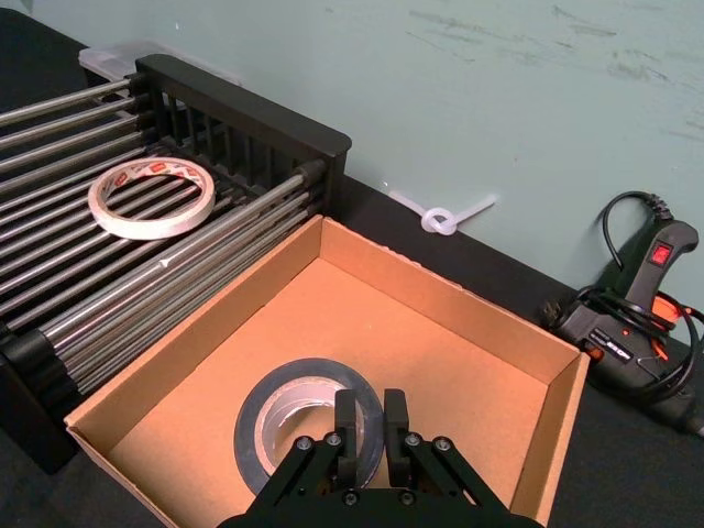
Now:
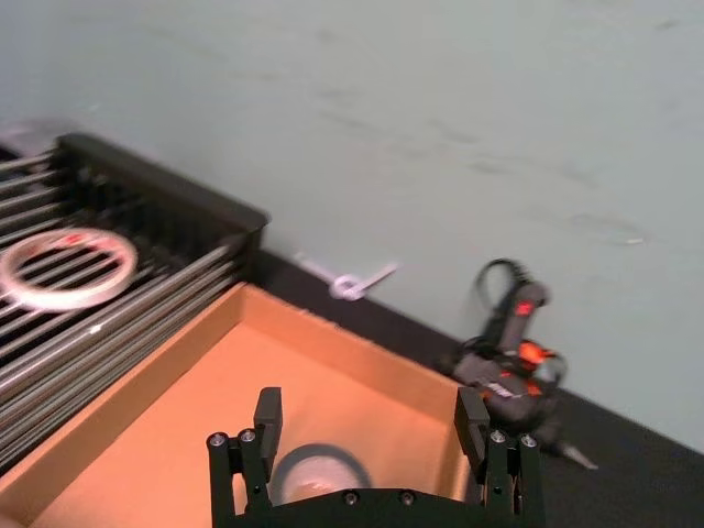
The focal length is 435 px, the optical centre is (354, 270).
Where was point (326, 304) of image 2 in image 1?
[411, 240]
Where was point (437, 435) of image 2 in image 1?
[533, 394]
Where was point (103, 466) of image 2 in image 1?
[182, 397]
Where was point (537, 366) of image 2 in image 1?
[672, 326]
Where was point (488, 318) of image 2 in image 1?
[610, 263]
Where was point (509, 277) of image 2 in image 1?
[642, 215]
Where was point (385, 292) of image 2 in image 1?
[482, 227]
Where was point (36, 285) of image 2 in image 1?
[123, 215]
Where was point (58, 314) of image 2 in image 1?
[144, 242]
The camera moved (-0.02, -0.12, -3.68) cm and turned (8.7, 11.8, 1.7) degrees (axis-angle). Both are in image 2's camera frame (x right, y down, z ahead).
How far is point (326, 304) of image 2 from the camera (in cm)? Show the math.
Same point in image 1: (411, 240)
Lens distortion: small
Without the rotation = (411, 240) rotated by (-8.7, -11.8, -1.7) degrees = (321, 306)
Disparity in x = 321 - 326 = -5 px, too small to triangulate
Estimated depth ≈ 41.1 cm
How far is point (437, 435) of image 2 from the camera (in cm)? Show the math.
Same point in image 1: (533, 394)
Lens distortion: small
Without the rotation = (533, 394) rotated by (-8.7, -11.8, -1.7) degrees = (446, 455)
Disparity in y = 455 - 435 = 20 px
Pixels from centre = 455 - 270 = 185 px
Depth = (focal length · move down - pixels from centre · move ahead) / disparity = (435 · (-0.12) - 185 · (-3.68)) / 20 = (-52.2 - (-680.8)) / 20 = 628.6 / 20 = 31.4 cm
